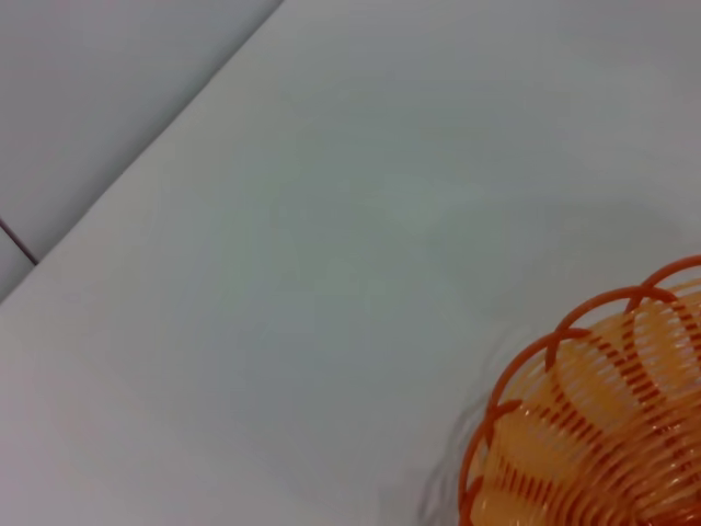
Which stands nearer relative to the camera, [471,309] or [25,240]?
[471,309]

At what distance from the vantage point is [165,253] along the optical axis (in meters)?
0.323

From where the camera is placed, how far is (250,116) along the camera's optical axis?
0.374 metres

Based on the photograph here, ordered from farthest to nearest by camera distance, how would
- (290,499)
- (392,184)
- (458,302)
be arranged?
(392,184)
(458,302)
(290,499)

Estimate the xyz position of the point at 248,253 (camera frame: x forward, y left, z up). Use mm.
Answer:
(315, 45, 6)

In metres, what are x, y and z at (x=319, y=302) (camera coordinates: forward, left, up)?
(0.292, 0.010, -0.016)

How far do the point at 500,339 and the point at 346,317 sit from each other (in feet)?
0.211

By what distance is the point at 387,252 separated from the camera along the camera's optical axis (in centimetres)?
30.4

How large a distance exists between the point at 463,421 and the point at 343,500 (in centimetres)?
5.3

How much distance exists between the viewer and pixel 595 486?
21.9 centimetres

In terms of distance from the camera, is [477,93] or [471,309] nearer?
[471,309]

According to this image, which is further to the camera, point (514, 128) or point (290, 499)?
point (514, 128)

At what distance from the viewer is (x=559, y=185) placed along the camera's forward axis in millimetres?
312

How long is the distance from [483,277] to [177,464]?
0.146m

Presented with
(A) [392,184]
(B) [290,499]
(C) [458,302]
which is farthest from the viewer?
(A) [392,184]

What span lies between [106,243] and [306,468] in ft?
0.519

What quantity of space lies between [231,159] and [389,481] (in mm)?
193

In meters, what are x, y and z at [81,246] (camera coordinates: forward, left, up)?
(0.333, 0.130, 0.010)

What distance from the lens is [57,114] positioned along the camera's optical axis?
12.63 inches

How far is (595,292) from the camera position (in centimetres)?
27.5

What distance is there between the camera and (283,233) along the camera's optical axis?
12.58 inches

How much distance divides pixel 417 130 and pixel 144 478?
21.1cm

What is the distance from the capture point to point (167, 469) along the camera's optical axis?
0.842 feet
